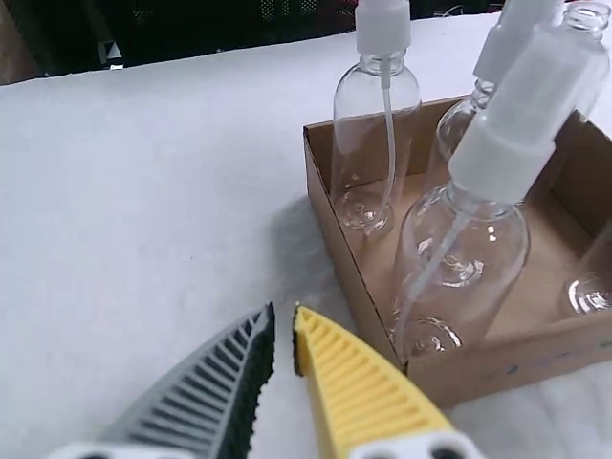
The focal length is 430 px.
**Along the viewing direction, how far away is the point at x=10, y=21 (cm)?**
133.3 cm

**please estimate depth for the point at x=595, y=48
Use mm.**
104 mm

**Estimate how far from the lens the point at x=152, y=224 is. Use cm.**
29.2 cm

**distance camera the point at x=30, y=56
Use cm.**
142.7 cm

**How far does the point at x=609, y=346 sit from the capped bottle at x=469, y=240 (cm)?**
11.3 cm

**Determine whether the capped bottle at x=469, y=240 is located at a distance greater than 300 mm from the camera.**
nope

